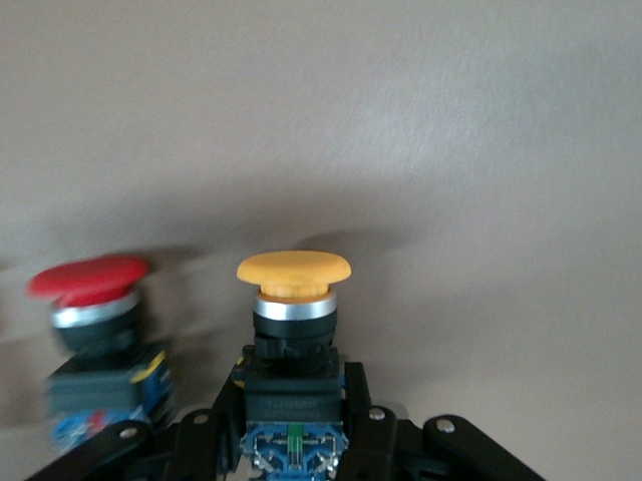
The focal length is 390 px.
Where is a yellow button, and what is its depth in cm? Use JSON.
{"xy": [286, 275], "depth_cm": 12.9}
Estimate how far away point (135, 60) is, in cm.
15.7
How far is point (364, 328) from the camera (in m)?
0.17
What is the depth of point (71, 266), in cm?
15.8
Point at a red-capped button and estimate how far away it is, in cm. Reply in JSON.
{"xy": [94, 281], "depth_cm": 14.5}
